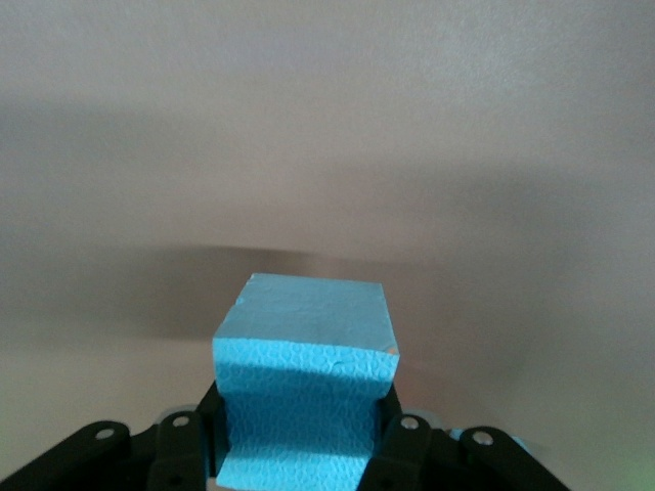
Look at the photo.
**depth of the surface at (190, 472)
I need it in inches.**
3.4

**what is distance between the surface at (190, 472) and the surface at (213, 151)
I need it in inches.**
6.5

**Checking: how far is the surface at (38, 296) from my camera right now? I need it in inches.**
9.4

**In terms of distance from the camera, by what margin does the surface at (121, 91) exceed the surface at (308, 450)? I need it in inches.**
2.6

